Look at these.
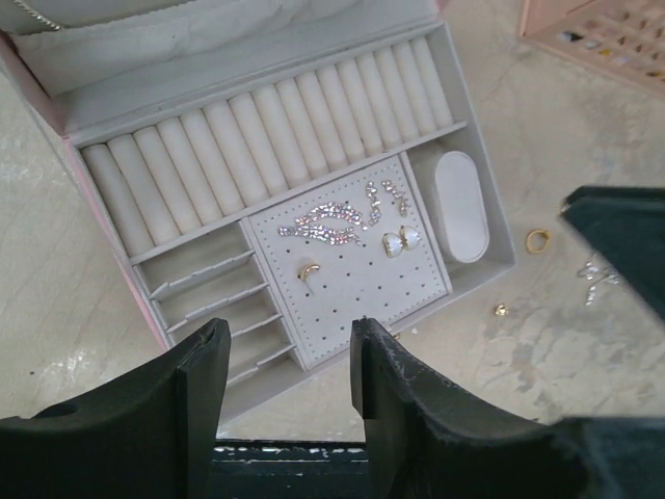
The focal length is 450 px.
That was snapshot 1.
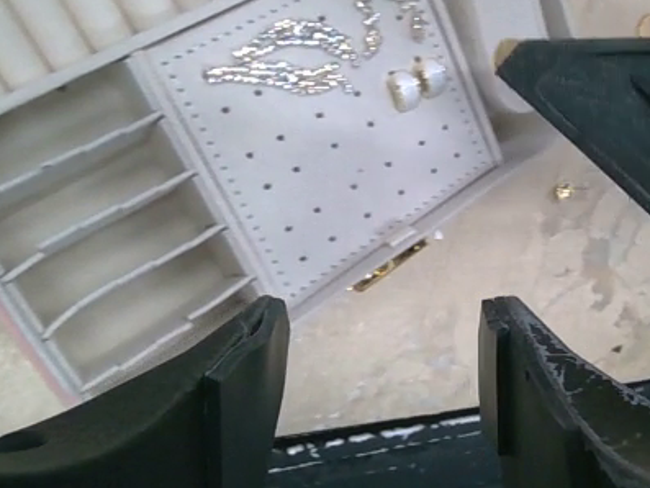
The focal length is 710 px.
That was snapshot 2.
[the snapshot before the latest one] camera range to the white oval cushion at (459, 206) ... 0.284 metres
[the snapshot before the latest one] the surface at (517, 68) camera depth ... 0.399 metres
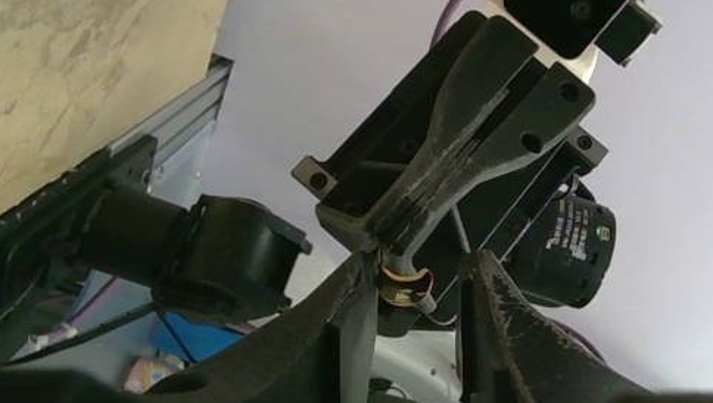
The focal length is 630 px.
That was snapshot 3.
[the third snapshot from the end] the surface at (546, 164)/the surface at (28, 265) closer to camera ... the surface at (28, 265)
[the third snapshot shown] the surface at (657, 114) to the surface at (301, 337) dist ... 0.677 metres
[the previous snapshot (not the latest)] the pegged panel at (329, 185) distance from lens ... 0.245 metres
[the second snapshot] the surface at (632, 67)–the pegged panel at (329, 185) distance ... 0.109 metres
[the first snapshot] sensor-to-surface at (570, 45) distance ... 0.394 metres
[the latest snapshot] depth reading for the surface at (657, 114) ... 0.664 metres
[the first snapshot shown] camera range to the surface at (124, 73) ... 0.213 metres
